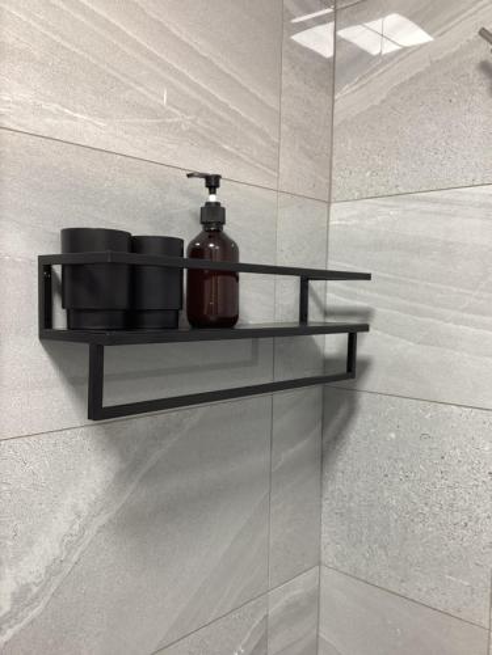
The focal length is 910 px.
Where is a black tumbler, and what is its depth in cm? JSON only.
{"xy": [96, 280], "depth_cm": 112.7}
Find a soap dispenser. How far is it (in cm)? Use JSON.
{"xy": [207, 282], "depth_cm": 126.7}
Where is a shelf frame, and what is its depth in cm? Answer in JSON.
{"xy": [190, 334], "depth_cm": 116.7}
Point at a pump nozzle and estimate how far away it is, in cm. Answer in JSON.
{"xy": [211, 205], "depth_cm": 128.4}
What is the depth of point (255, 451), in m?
1.52
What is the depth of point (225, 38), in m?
1.40
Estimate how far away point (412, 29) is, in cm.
151.7
